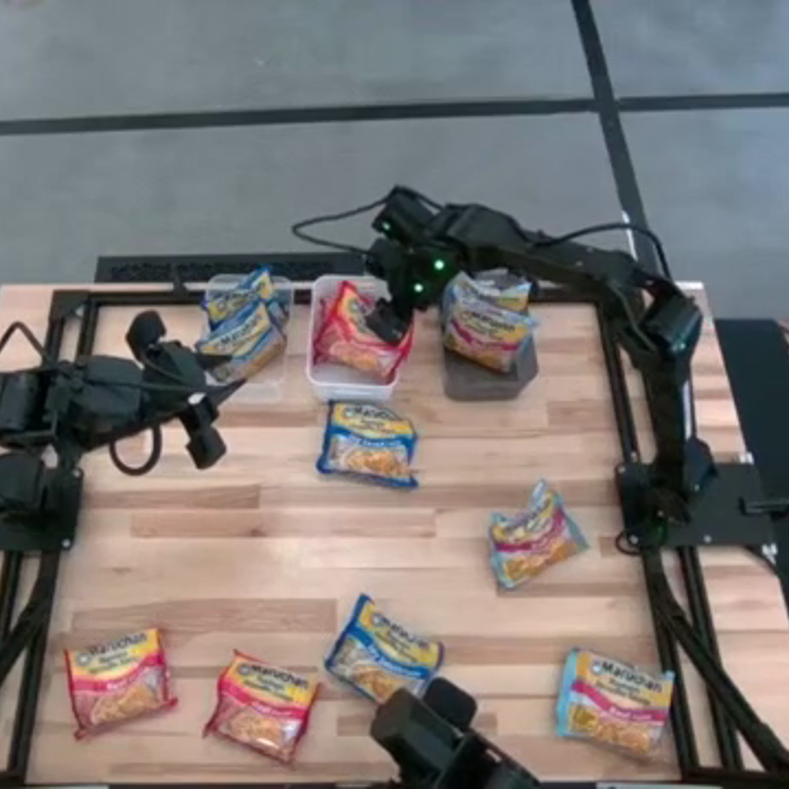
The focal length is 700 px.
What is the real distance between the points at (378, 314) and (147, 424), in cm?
35.9
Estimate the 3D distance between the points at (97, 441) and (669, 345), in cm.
60.1
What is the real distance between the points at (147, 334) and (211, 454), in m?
0.15
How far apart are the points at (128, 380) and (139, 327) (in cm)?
13.0
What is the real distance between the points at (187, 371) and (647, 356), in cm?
48.7
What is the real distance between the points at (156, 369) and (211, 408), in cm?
8.2
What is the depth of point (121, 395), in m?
0.65
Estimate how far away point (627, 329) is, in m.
0.74
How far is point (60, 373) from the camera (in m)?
0.71
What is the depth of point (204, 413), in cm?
77.5
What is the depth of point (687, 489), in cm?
89.7
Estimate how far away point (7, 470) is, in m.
0.89
